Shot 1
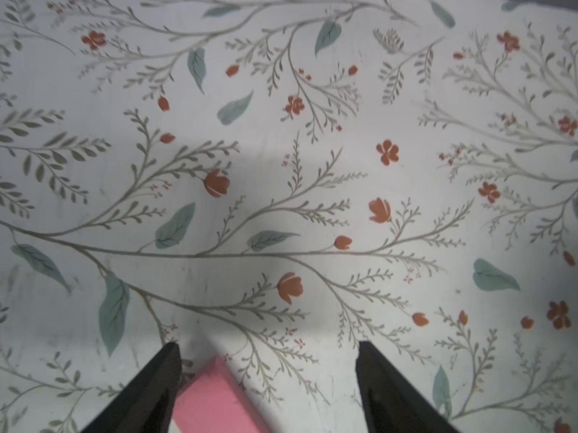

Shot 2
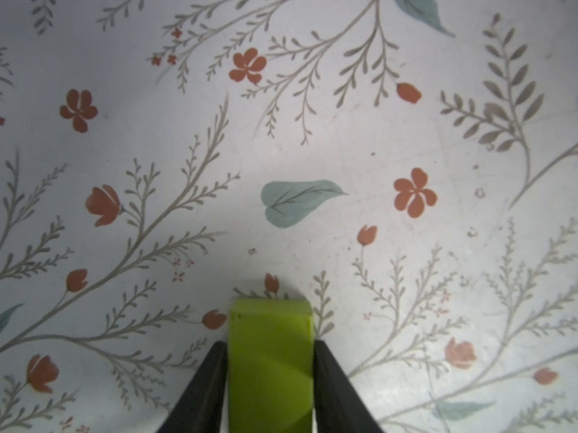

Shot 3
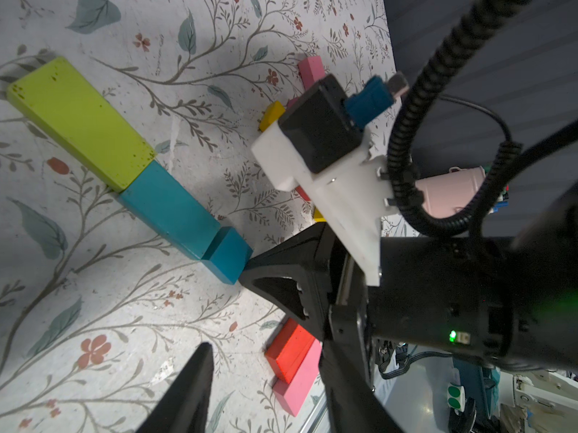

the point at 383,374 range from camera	344 millimetres
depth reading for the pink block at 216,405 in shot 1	111 millimetres
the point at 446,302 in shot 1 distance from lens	158 millimetres
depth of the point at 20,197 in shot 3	102 millimetres
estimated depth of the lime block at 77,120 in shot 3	111 millimetres
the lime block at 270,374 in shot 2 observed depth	84 millimetres
